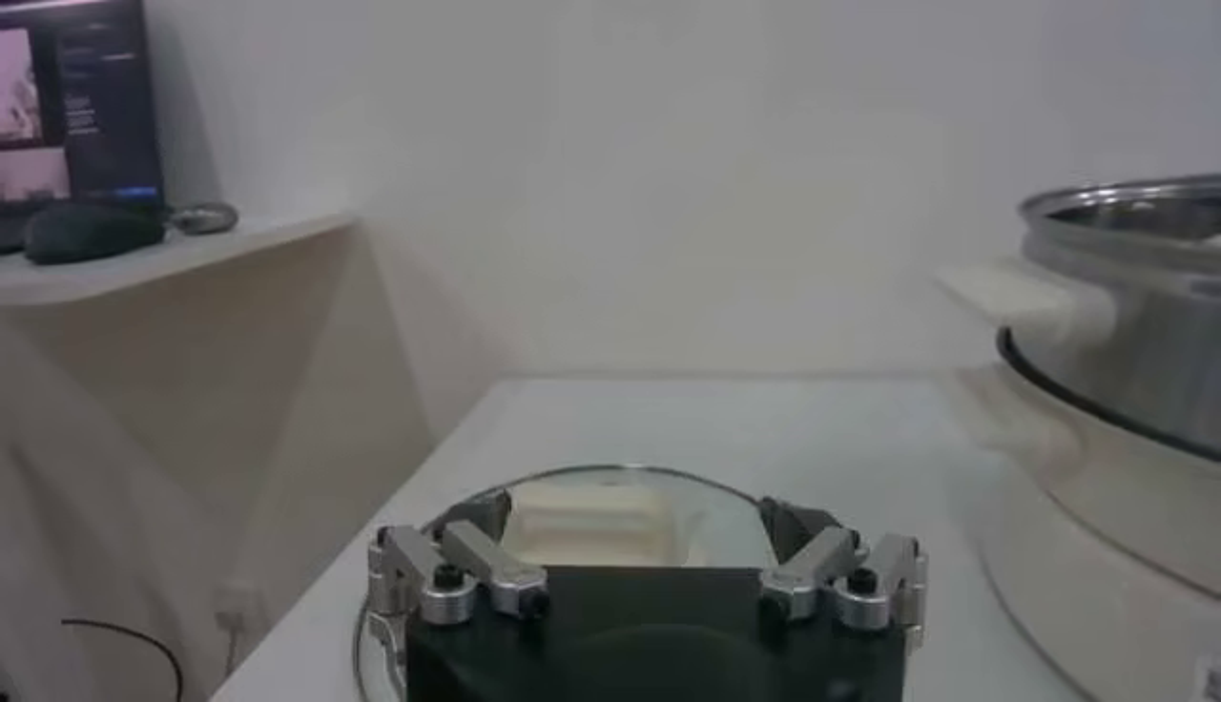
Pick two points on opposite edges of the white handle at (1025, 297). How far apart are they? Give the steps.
Physical span ≈ 7.5 cm
Edge pixels: (945, 271), (1113, 327)
Span in pixels = √((1113 − 945)² + (327 − 271)²) = 177 px
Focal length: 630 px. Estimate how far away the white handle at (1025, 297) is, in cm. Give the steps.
Distance from the camera = focal length × physical span / span in pixels = 630 × 7.5 / 177 = 26.7 cm
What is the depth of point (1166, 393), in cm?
22.6
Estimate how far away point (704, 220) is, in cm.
64.1
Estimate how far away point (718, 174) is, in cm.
62.4
